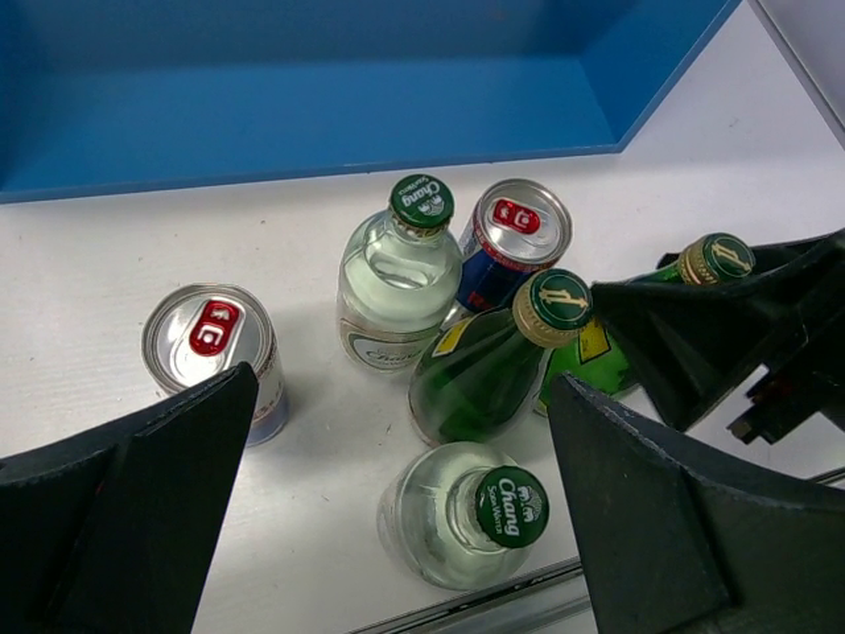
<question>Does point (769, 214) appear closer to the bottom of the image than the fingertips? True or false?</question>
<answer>false</answer>
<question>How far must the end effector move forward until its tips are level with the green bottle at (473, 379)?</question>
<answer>about 5.3 centimetres</answer>
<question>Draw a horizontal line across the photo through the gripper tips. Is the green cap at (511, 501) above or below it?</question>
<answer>below</answer>
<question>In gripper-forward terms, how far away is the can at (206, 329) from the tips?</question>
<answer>about 5.1 centimetres</answer>
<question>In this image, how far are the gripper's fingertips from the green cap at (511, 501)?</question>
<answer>about 6.4 centimetres</answer>
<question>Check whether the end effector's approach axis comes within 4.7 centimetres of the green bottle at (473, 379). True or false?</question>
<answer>false</answer>
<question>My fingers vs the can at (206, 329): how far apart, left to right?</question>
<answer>left: 8.3 centimetres</answer>
